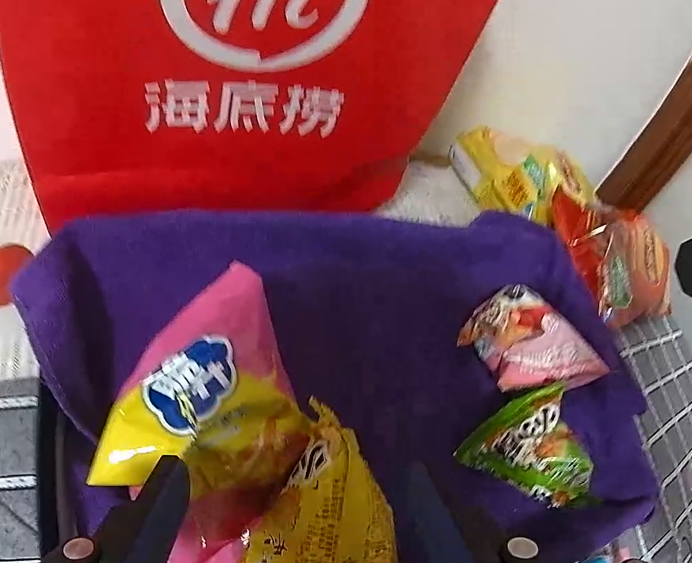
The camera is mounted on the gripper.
The point at (422, 100) closer than the point at (69, 380)? Write 1 for yes and 0 for no.
Answer: 0
camera distance: the point at (21, 477) less than the point at (520, 275)? Write 1 for yes and 0 for no.
Answer: 1
Quick check: how far is the point at (520, 275) from the point at (69, 380)? Use millimeters. A rough figure will do. Number only.
Answer: 278
From this vantage point, how far off is the point at (574, 268)? Use millimeters. A rough figure will do. Number only.
Answer: 286
